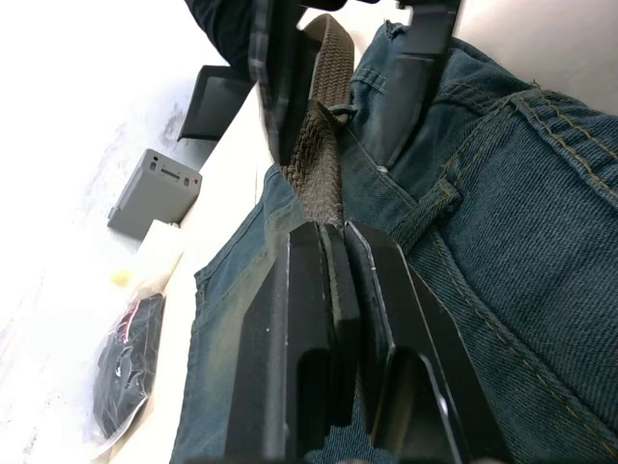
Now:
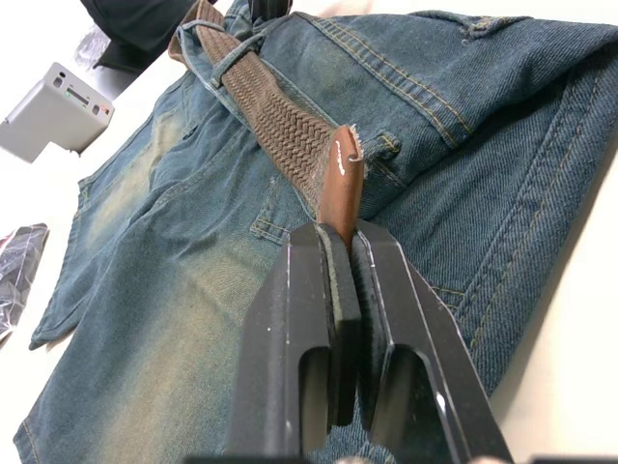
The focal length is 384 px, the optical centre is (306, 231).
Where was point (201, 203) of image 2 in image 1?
hidden
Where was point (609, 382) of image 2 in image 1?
out of view
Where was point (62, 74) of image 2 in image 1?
[155, 158]
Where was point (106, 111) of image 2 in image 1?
[195, 181]
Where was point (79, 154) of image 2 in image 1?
[179, 224]
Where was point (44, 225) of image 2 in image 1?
[160, 295]
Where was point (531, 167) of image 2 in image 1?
out of view
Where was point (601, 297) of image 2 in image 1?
out of view
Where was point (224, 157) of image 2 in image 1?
hidden
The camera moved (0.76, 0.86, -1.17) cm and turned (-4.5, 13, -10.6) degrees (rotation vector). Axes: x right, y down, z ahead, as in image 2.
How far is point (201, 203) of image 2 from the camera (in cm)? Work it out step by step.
In image 1: hidden, so can't triangulate
Depth by eye ≈ 27.8 cm
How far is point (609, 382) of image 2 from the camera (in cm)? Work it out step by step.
In image 1: out of view, so can't triangulate
Depth by eye ≈ 10.1 cm
